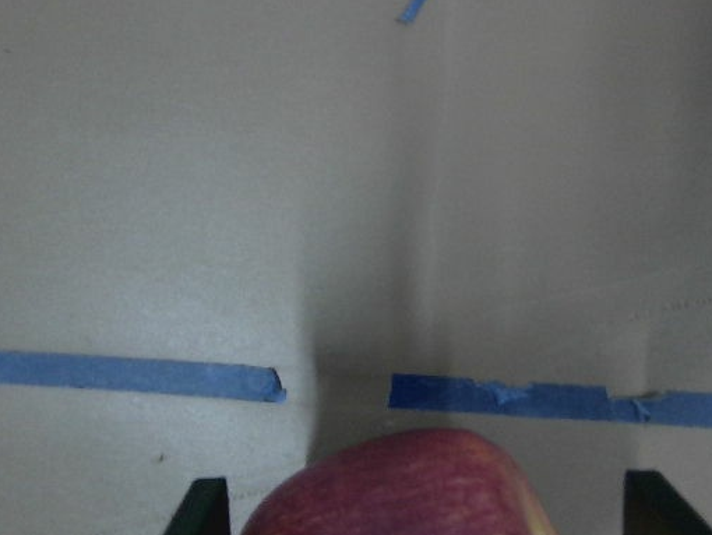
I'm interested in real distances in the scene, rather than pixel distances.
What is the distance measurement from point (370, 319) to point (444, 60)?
72 mm

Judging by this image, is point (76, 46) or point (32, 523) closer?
point (76, 46)

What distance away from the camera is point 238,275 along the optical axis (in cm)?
18.2

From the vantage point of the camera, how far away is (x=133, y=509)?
0.637ft

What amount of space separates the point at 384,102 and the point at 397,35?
18 mm

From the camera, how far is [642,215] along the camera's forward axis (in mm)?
171

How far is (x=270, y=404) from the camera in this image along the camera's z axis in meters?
0.186

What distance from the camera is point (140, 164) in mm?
180

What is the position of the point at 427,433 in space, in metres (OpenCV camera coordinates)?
(0.019, 0.043, 0.170)

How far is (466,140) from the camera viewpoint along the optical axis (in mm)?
172

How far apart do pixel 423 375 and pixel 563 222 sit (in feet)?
0.185

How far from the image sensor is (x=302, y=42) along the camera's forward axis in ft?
0.564

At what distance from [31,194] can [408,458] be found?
0.126 m

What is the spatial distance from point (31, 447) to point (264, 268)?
88mm

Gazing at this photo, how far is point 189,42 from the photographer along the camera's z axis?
6.87 inches

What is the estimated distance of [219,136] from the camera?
0.581 ft

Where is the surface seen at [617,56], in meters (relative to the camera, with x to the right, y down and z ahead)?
(0.068, -0.055, 0.166)

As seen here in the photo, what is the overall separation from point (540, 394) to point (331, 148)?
8.9 centimetres

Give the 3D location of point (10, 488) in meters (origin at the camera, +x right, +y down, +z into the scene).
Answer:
(-0.103, 0.066, 0.197)

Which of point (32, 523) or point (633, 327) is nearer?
point (633, 327)
